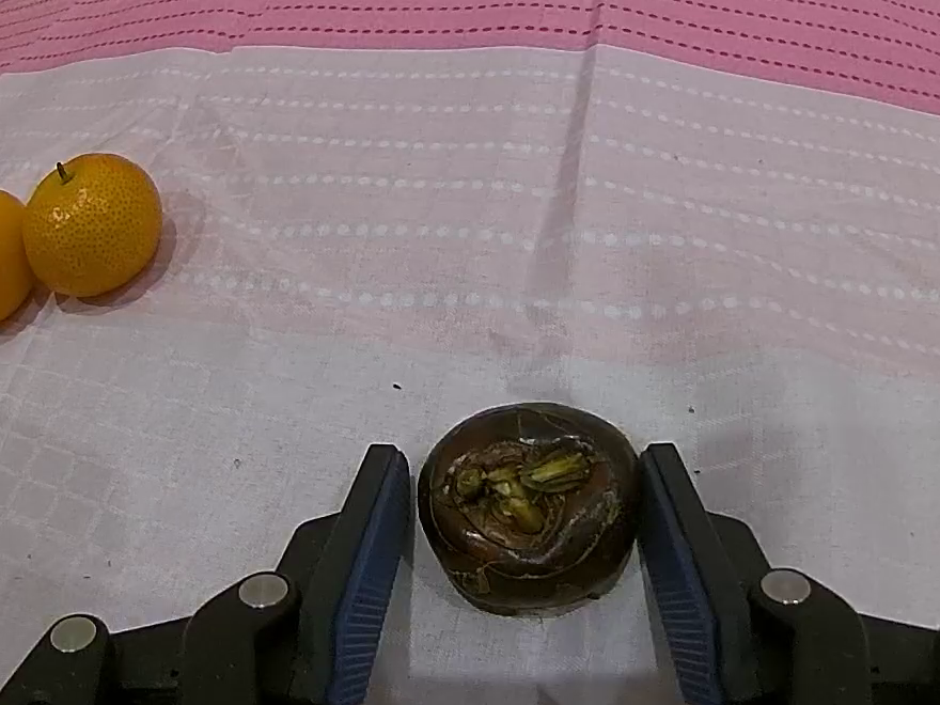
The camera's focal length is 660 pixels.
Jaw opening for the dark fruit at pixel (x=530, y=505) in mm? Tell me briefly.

Best guess: 36 mm.

